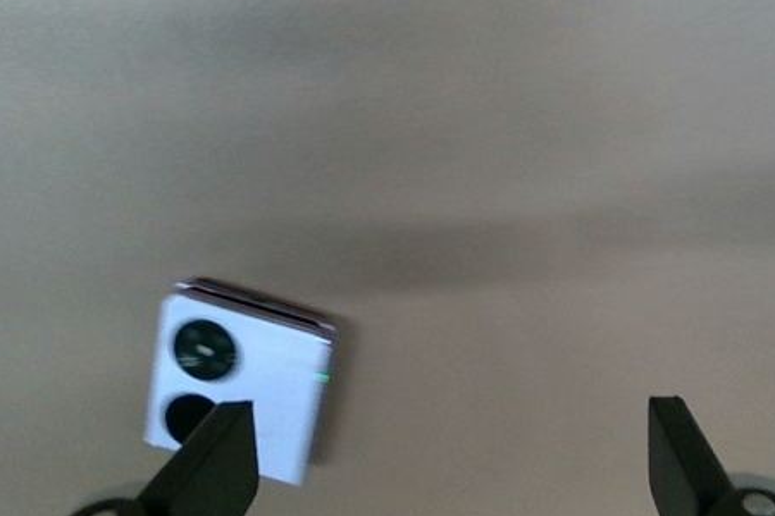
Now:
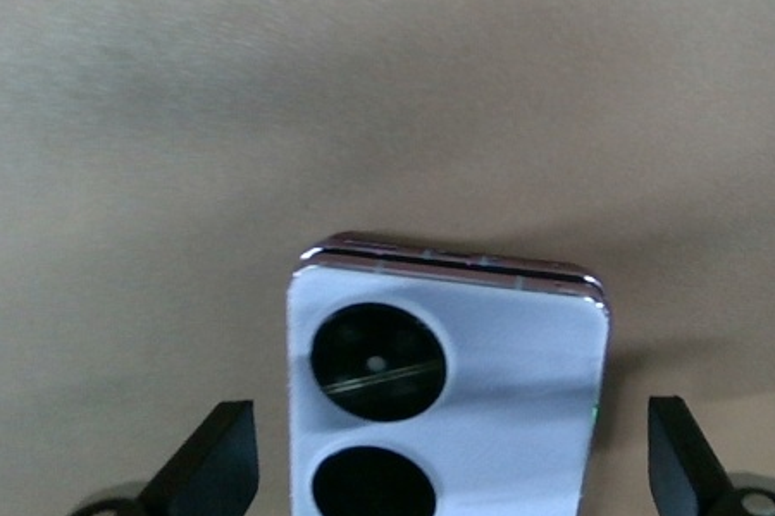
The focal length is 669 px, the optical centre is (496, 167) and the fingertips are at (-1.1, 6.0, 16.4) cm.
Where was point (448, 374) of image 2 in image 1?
[242, 363]
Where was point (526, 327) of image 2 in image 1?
[285, 345]
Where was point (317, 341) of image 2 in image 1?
[177, 335]
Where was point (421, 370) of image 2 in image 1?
[227, 358]
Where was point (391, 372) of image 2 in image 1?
[212, 356]
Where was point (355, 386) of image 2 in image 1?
[193, 361]
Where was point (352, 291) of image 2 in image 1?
[198, 312]
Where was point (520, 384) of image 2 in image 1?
[278, 374]
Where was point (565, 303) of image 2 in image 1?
[305, 336]
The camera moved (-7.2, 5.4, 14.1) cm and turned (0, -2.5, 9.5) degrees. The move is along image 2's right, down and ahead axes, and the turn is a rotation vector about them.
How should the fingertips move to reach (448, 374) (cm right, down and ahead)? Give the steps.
In image 1: (242, 363)
Lens distortion: small
Without the rotation = (242, 363) rotated by (0, 2.5, -9.5) degrees = (310, 396)
Shift in x = 310 - 448 = -138 px
Pixels from centre = 310 - 496 = -186 px
Depth = (focal length · move right - pixels from centre · move ahead) / shift = (669 · (-7.2) - (-186) · 14.1) / (-138) = (-4816.8 - (-2622.6)) / (-138) = -2194.2 / (-138) = 15.9 cm
Right of the camera = (x - centre x) · depth / focal length = (448 - 496) · 15.9 / 669 = -1.1 cm
Down from the camera = (y - centre y) · depth / focal length = (374 - 167) · 15.9 / 669 = 4.9 cm
From the fingertips = (right, down, depth) - fingertips = (-1.1, 4.9, 15.9) - (-1.1, 6.0, 16.4) = (0.0, -1.1, -0.5) cm
Between the fingers? maybe
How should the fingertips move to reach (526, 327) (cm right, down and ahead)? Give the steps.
In image 1: (285, 345)
Lens distortion: small
Without the rotation = (285, 345) rotated by (0, 2.5, -9.5) degrees = (348, 373)
Shift in x = 348 - 526 = -178 px
Pixels from centre = 348 - 496 = -148 px
Depth = (focal length · move right - pixels from centre · move ahead) / shift = (669 · (-7.2) - (-148) · 14.1) / (-178) = (-4816.8 - (-2086.8)) / (-178) = -2730 / (-178) = 15.3 cm
Right of the camera = (x - centre x) · depth / focal length = (526 - 496) · 15.3 / 669 = 0.7 cm
Down from the camera = (y - centre y) · depth / focal length = (327 - 167) · 15.3 / 669 = 3.7 cm
From the fingertips = (right, down, depth) - fingertips = (0.7, 3.7, 15.3) - (-1.1, 6.0, 16.4) = (1.8, -2.3, -1.1) cm
Between the fingers? no
